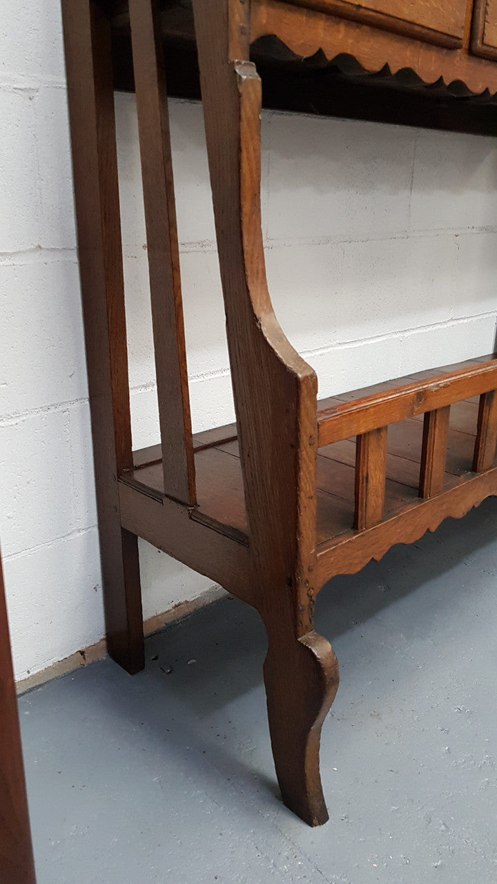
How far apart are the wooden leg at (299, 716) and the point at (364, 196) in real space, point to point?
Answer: around 0.91 m
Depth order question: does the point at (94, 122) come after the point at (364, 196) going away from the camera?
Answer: no
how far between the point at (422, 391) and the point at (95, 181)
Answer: around 0.49 m
